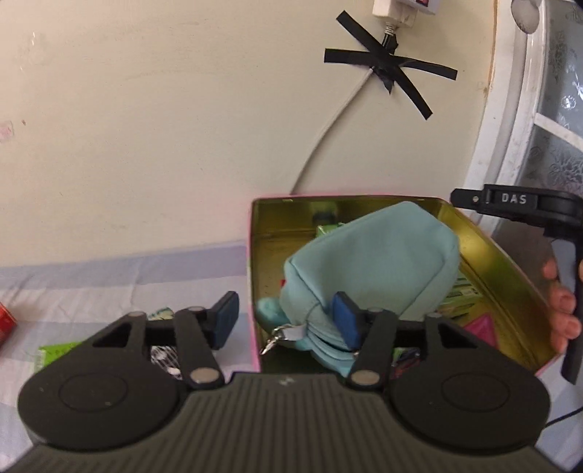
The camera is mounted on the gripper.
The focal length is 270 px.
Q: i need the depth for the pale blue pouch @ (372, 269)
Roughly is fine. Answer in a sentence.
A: It's 21 cm away.
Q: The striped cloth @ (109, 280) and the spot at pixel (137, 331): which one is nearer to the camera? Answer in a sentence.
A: It's the spot at pixel (137, 331).
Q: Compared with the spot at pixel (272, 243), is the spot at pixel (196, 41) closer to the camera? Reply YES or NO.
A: YES
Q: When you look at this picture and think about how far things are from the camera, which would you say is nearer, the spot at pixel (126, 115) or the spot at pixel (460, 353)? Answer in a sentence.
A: The spot at pixel (460, 353) is closer to the camera.
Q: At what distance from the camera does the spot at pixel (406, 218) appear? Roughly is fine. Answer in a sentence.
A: I'd estimate 28 cm.
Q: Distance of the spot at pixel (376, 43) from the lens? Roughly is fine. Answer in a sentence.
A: Its depth is about 26 cm.
